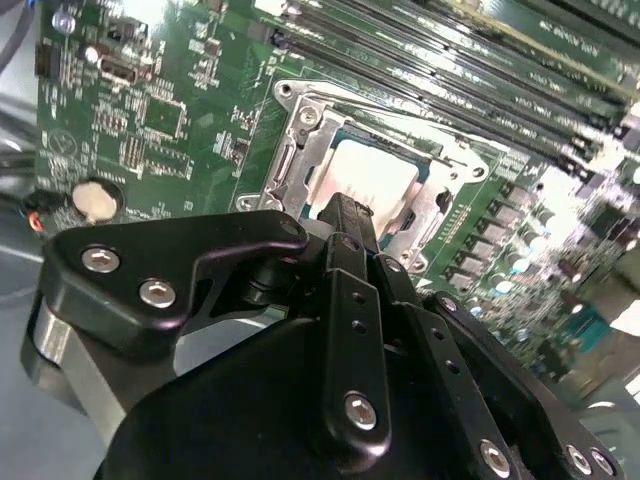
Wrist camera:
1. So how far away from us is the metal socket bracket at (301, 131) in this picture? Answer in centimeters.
17.0 cm
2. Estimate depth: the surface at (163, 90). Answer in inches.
6.5 in
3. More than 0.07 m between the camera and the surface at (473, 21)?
yes
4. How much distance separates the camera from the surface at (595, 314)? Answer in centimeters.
22.1 cm
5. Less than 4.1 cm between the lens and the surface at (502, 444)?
no
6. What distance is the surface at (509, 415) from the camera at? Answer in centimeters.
9.5 cm
